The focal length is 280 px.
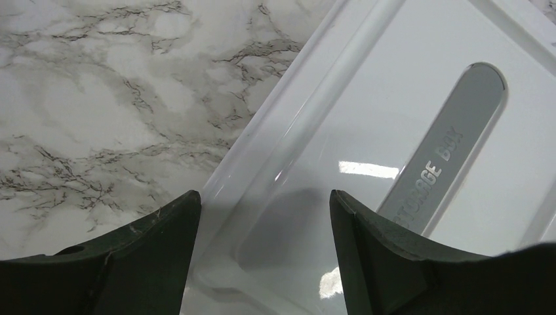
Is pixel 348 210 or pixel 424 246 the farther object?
pixel 348 210

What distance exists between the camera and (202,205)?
0.154 metres

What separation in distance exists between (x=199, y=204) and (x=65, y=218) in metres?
0.217

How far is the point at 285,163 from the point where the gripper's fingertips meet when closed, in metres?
0.022

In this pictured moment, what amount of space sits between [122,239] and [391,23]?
17.7 cm

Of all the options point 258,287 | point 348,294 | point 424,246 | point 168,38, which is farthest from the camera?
point 168,38

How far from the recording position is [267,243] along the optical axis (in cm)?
15.7

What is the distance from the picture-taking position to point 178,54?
0.294m

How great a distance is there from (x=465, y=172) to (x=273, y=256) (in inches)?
5.20

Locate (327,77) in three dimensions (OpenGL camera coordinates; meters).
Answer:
(0.027, 0.048, -0.162)

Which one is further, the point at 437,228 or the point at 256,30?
the point at 256,30

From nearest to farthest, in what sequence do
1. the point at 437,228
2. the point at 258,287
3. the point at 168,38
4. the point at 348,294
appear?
the point at 348,294 → the point at 258,287 → the point at 437,228 → the point at 168,38

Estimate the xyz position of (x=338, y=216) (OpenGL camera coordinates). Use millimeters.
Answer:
(26, -25, -129)

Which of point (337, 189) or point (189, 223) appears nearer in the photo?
point (189, 223)

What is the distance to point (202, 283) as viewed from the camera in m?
0.150

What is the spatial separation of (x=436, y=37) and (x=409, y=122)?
0.189 feet

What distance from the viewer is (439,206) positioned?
0.578 ft

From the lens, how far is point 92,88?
0.278 m

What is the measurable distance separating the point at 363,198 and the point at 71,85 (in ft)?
0.955

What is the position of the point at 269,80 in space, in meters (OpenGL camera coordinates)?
(-0.013, 0.088, -0.312)

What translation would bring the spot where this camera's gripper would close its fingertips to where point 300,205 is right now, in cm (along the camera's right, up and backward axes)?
(1.9, -0.6, -1.1)

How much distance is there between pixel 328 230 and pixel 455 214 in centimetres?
8.5

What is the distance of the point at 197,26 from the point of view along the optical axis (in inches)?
11.69

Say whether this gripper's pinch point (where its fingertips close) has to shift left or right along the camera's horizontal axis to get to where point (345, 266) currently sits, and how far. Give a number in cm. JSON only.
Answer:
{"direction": "right", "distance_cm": 3.4}

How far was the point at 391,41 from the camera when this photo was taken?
0.557 ft

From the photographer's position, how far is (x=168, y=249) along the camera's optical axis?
10.2cm

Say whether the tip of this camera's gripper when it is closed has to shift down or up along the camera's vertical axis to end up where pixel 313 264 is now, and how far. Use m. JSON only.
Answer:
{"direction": "down", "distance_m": 0.040}
